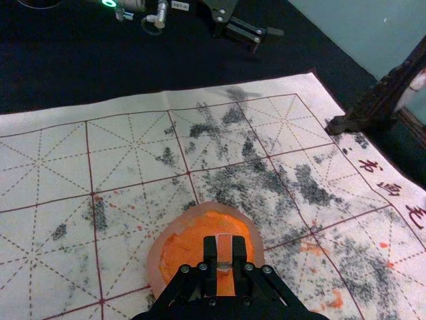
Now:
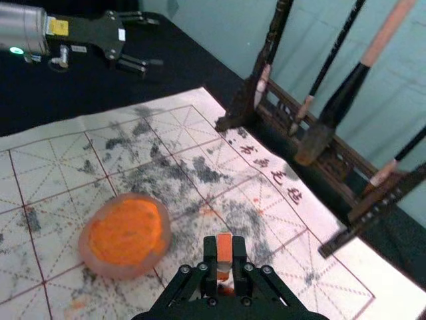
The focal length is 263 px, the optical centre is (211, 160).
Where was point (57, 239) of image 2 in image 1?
[123, 245]
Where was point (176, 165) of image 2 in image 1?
[274, 171]
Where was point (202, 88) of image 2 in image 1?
[311, 73]
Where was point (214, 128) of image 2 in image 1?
[324, 129]
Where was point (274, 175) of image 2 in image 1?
[411, 211]
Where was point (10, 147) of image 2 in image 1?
[88, 118]
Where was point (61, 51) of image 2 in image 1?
[159, 6]
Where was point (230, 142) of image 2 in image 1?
[345, 151]
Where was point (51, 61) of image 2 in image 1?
[146, 18]
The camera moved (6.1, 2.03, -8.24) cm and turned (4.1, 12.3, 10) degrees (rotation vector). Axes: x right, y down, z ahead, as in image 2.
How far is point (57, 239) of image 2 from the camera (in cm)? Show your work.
Match in image 1: (123, 245)
Lens distortion: small
With the camera's turn undone = (123, 245) rotated by (-4.1, -12.3, -10) degrees = (71, 297)
Disparity in y = 297 - 239 = 58 px
Pixels from centre = 297 - 160 = 137 px
Depth = (focal length * move down - pixels from centre * move ahead) / disparity = (263 * 2.03 - 137 * (-8.24)) / 58 = (533.89 - (-1128.88)) / 58 = 1662.77 / 58 = 28.7 cm
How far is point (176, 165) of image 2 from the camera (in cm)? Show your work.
Match in image 1: (274, 171)
Lens distortion: small
With the camera's turn undone = (274, 171) rotated by (-4.1, -12.3, -10) degrees = (219, 183)
Disparity in x = 219 - 176 = 43 px
Pixels from centre = 219 - 211 = 8 px
Depth = (focal length * move right - pixels from centre * move ahead) / disparity = (263 * 6.1 - 8 * (-8.24)) / 43 = (1604.3 - (-65.92)) / 43 = 1670.22 / 43 = 38.8 cm
